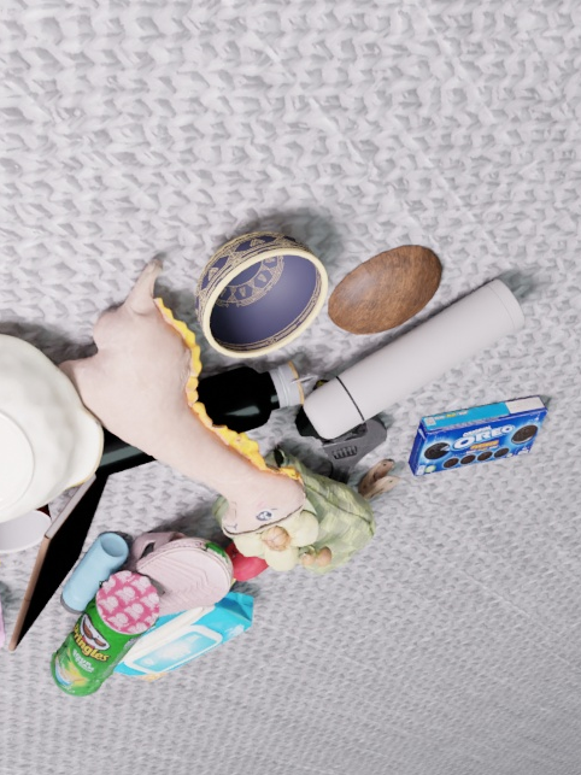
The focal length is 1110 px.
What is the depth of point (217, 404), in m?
1.024
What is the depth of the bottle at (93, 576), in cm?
126.0
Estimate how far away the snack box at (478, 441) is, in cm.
126.8
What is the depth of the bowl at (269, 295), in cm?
92.7
